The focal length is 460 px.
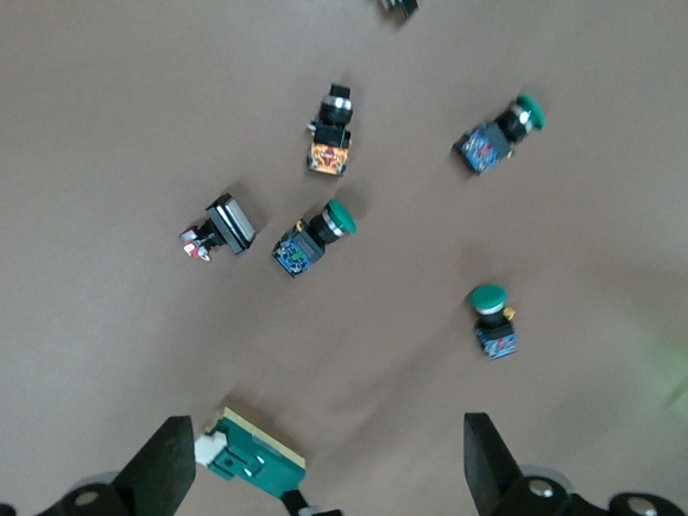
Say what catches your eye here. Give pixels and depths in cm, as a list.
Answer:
- switch (256, 455): 49.9 cm

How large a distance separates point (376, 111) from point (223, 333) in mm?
273

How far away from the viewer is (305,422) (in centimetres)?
53.6

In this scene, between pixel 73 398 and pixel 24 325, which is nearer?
pixel 24 325

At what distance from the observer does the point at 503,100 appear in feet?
1.418

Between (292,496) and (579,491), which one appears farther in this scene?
(579,491)

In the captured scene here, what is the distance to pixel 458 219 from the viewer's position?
18.45 inches

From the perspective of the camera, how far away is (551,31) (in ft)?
1.361

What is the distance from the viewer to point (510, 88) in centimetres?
42.9

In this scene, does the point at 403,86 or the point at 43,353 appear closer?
the point at 403,86

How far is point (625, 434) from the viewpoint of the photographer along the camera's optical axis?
591mm

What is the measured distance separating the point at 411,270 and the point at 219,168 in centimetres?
21.7

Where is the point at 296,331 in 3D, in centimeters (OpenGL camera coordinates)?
(-5.0, -7.8, -49.4)

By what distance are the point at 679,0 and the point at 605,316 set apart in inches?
12.97

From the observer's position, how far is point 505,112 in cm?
42.0

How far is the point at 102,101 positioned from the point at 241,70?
4.85 inches

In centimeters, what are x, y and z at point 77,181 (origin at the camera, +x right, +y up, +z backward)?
(-24.2, 7.0, -42.4)

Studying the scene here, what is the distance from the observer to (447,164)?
1.471ft
